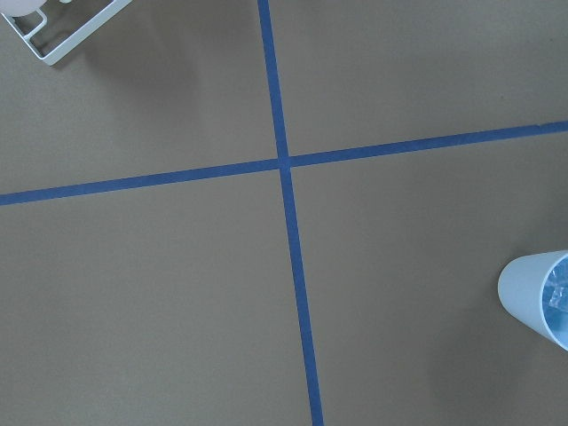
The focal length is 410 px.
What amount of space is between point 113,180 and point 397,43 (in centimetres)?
28.9

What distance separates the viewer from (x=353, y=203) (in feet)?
1.227

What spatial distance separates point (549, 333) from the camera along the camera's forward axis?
0.932ft

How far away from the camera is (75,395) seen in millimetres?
373

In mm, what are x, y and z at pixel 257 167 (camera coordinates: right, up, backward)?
(-24, 44, -377)

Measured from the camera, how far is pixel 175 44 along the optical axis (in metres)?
0.383

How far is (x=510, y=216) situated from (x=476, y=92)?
0.116 m

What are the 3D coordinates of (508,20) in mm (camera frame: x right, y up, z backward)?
(205, 179, -377)

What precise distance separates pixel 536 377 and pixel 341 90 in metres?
0.311

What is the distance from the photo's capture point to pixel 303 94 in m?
0.378

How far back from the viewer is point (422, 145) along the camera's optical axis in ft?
1.228

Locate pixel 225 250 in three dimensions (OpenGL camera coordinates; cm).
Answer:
(-5.3, -3.2, -37.5)

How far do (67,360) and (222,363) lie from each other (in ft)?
0.465

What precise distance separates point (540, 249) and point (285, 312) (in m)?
0.236

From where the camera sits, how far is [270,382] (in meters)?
0.370

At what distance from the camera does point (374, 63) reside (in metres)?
0.378

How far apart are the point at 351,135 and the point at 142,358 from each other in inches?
10.88

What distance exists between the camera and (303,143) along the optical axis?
0.377m
